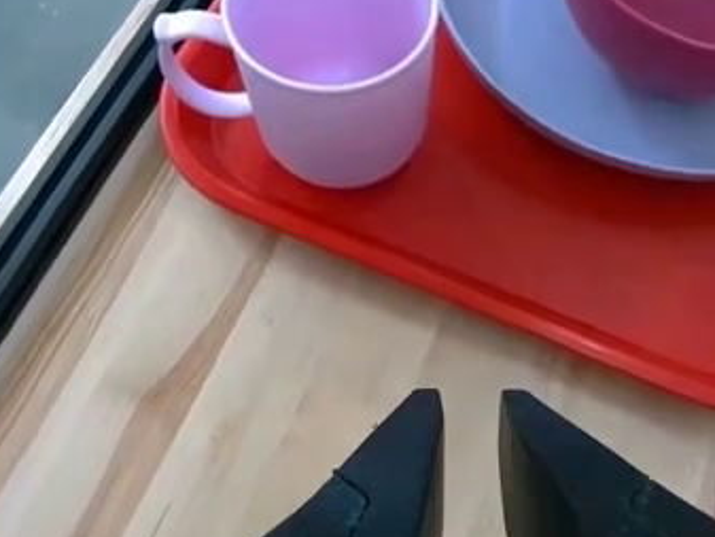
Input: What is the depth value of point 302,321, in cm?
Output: 32.6 centimeters
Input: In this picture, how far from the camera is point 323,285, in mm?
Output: 332 millimeters
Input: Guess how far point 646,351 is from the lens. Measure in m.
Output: 0.304 meters
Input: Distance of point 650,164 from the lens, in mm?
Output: 305 millimeters
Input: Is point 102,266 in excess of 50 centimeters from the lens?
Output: no
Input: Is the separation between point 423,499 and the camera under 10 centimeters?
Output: yes
